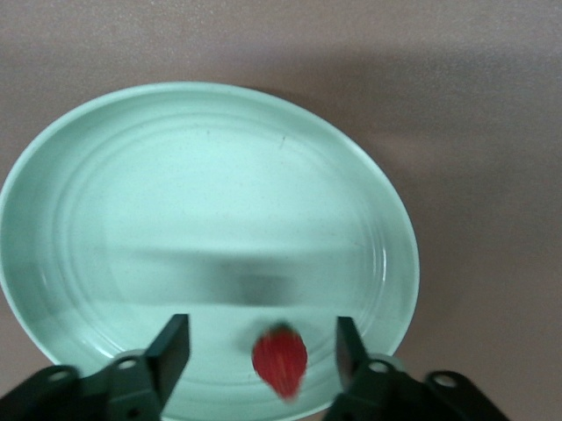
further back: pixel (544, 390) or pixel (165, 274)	pixel (544, 390)
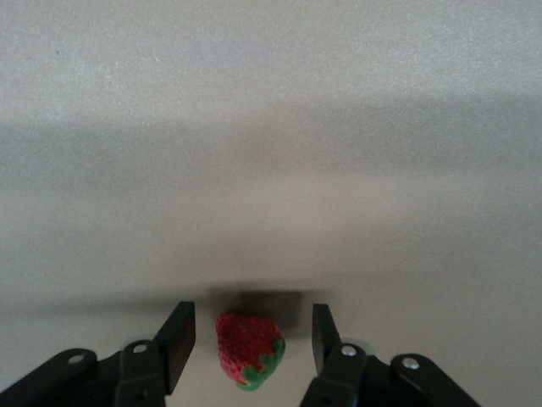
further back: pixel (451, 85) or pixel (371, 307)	pixel (371, 307)
